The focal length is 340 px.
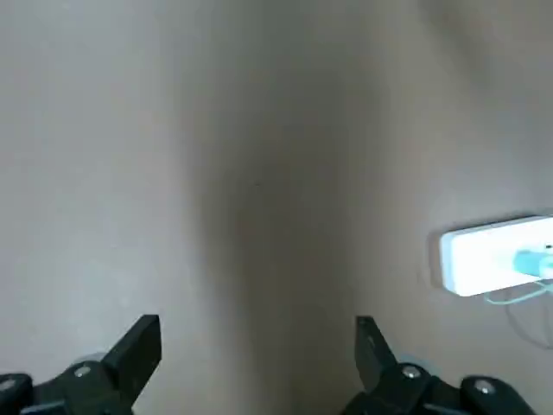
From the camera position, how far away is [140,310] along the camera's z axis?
0.403m

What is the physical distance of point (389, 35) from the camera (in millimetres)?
443

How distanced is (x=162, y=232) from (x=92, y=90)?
18.1cm

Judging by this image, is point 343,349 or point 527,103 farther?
point 527,103

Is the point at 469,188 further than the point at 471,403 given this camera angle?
Yes

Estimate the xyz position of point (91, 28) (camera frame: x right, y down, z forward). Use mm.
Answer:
(-212, -209, 377)

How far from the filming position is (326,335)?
1.475ft

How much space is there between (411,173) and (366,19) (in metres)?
0.212

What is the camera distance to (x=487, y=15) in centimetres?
46.8

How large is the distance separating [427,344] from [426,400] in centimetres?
45.4

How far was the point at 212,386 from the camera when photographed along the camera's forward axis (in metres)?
0.424

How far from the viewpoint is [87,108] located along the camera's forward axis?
0.381m

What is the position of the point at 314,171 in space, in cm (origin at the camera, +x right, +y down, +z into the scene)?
(4.7, -5.3, 43.4)

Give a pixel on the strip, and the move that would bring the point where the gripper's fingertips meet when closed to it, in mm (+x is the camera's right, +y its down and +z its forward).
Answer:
(496, 256), offset (312, 11, 307)

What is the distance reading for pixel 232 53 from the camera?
0.407 metres

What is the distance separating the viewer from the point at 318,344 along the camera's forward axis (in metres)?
0.448

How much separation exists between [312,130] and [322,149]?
28mm

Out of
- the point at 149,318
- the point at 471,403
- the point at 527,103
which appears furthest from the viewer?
the point at 527,103
